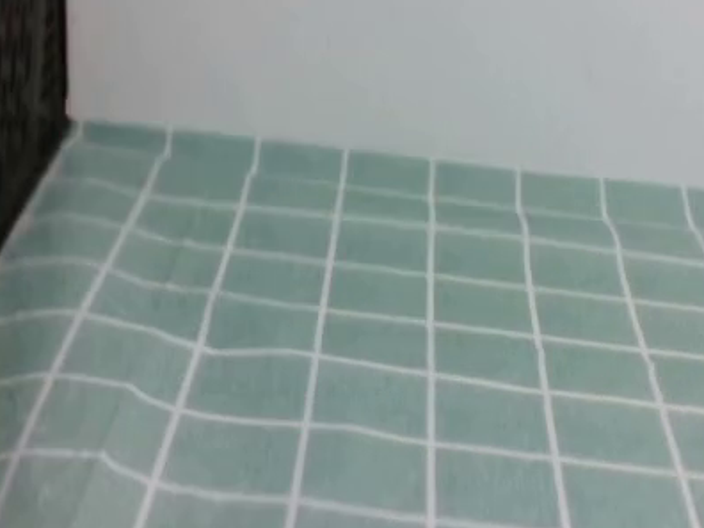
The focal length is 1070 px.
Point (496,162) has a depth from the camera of 59 centimeters.
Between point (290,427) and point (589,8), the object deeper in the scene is point (589,8).
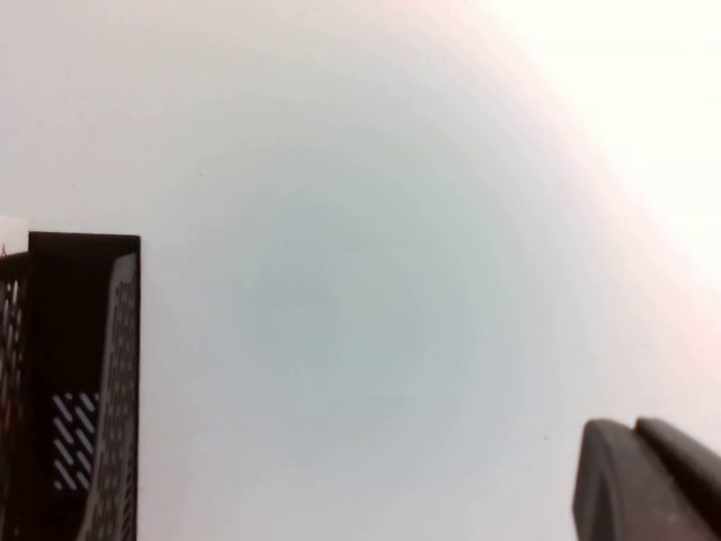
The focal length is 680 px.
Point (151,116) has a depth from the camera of 54 centimeters.
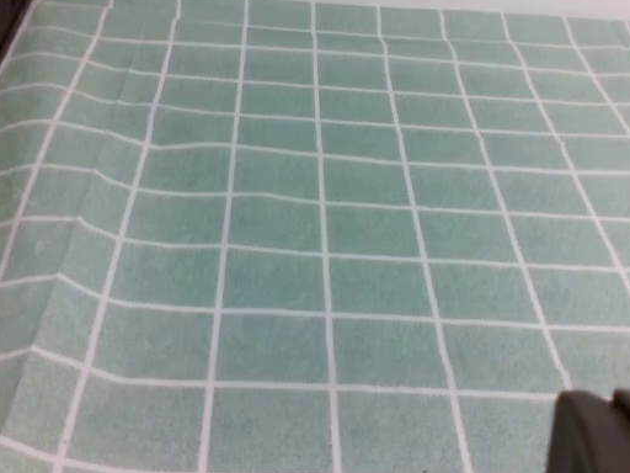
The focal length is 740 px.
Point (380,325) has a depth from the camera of 32 centimeters.
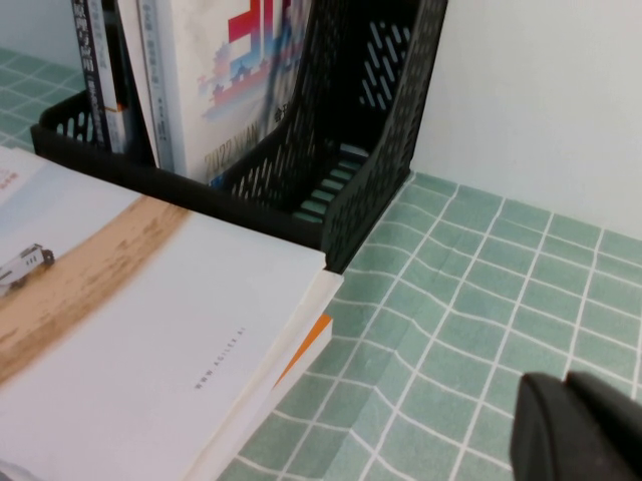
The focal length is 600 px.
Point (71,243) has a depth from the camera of 40 centimeters.
